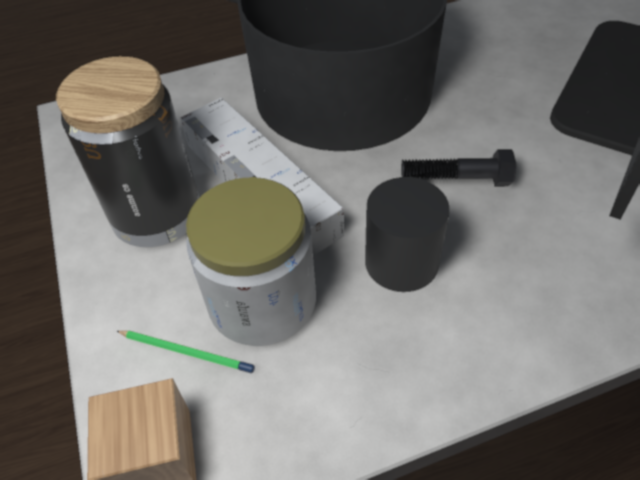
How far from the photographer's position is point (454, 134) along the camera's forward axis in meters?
0.615

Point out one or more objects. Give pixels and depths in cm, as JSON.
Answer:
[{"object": "box", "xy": [260, 158], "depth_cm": 54.7}]

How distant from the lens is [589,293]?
488 mm

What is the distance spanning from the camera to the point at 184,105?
0.662 m

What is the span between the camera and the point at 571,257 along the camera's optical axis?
0.511 m

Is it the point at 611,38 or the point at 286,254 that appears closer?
the point at 286,254

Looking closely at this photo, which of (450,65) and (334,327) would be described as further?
(450,65)

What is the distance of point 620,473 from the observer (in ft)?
3.629

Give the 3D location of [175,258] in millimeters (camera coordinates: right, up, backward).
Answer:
(-127, -16, -528)

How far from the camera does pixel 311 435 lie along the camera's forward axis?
1.390 ft

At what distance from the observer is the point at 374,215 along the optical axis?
1.498 ft

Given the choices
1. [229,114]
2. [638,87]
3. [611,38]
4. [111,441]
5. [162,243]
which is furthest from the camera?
[611,38]

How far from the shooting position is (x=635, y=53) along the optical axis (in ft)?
2.204

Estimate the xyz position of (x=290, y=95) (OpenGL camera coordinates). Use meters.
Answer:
(-0.028, 0.136, -0.567)

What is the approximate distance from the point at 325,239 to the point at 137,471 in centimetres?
23.9

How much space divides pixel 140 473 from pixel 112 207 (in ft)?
0.724

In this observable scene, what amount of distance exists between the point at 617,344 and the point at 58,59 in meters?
2.027

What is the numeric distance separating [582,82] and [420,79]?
197mm
